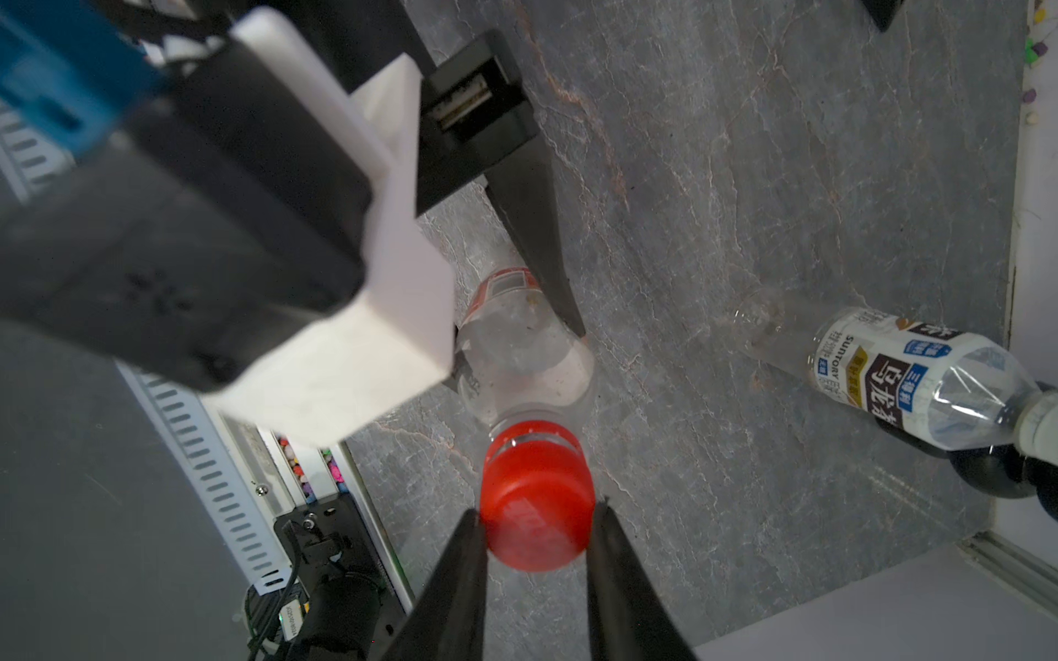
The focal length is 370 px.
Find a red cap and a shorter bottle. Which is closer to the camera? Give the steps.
Red cap: at (538, 489), depth ~ 8.6 cm
Shorter bottle: at (934, 379), depth ~ 19.8 cm
Depths: 8.6 < 19.8
Closer to the camera: red cap
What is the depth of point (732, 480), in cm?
40.9
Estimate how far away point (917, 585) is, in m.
0.50
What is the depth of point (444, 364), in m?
0.06
